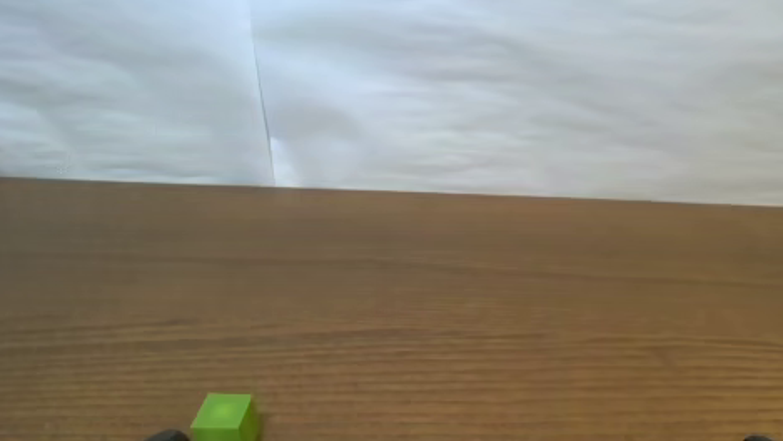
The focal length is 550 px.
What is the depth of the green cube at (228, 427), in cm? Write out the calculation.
True span ≈ 3.6 cm
Opposite edges: (191, 427), (259, 427)
Span in the image = 259 - 191 = 68 px
Distance from the camera = focal length · true span / span in the image = 550 · 3.6 / 68 = 29.1 cm
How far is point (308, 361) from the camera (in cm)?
38.1
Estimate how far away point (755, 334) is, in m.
0.42
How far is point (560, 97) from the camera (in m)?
0.57
